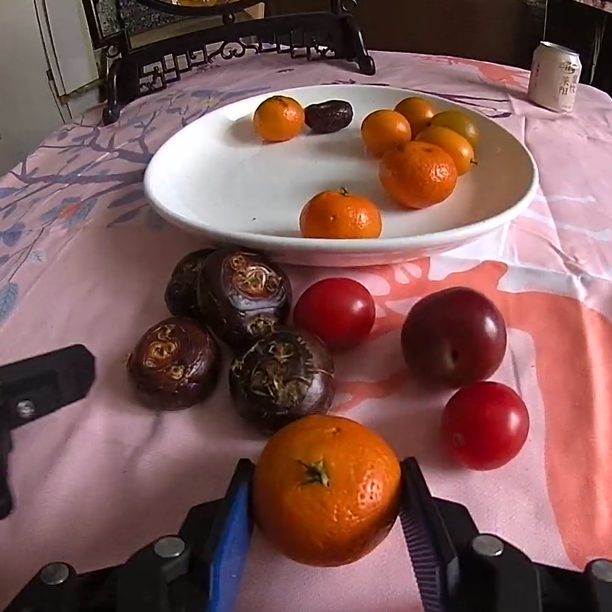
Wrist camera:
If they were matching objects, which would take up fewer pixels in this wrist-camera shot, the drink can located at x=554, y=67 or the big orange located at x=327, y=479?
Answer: The drink can
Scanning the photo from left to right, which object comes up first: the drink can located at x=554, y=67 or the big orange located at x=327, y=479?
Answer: The big orange
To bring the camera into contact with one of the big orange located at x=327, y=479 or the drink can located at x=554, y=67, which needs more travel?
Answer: The drink can
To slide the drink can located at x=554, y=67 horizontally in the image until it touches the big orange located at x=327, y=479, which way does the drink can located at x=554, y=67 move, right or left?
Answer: Left
